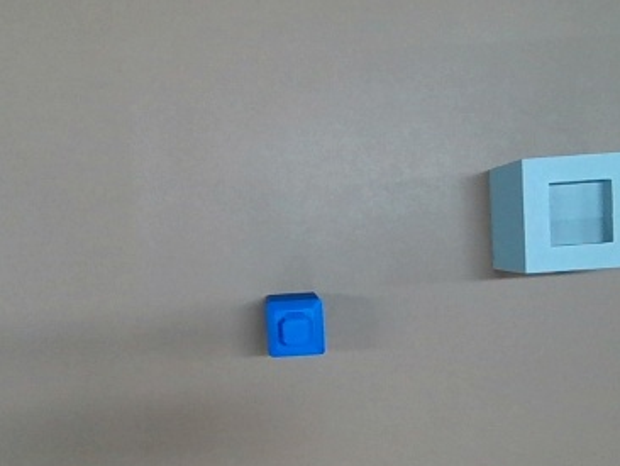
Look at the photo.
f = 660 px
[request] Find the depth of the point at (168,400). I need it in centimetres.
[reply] 58.9
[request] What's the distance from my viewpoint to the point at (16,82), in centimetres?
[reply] 58.6
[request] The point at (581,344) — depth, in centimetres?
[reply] 61.2
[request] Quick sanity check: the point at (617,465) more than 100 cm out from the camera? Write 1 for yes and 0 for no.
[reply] 0
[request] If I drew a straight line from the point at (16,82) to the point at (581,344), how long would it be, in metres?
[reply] 0.570
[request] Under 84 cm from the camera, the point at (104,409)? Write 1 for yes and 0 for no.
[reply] 1
